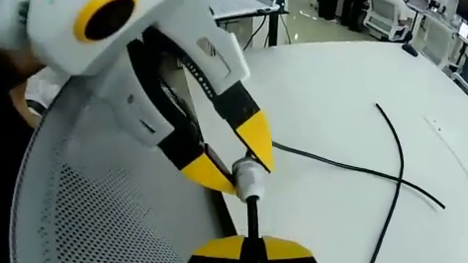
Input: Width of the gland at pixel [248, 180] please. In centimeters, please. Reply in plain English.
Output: The gland at pixel [248, 180] is approximately 2.3 cm in width.
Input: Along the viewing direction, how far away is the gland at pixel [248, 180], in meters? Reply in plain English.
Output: The gland at pixel [248, 180] has a depth from the camera of 0.135 m.
